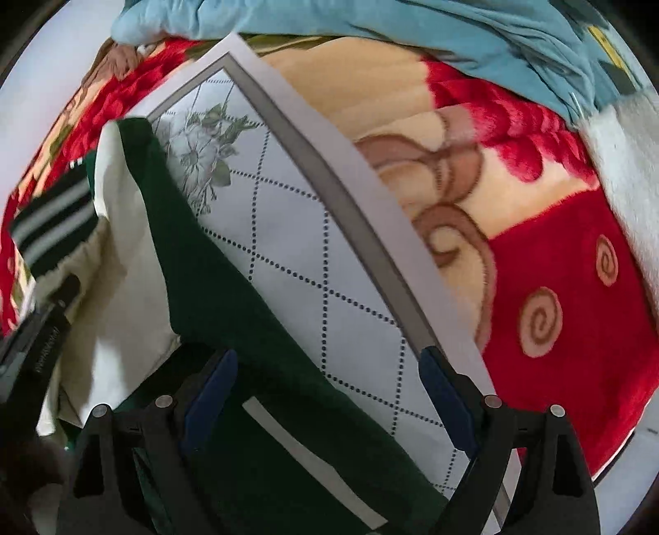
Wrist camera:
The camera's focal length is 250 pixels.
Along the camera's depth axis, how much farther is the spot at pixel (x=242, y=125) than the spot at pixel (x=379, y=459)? 3.3 centimeters
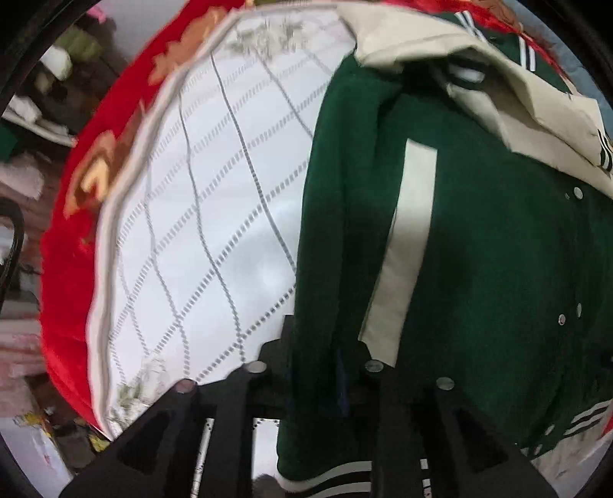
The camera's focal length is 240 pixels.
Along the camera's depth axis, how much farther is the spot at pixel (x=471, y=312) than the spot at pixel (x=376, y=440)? 5.7 centimeters
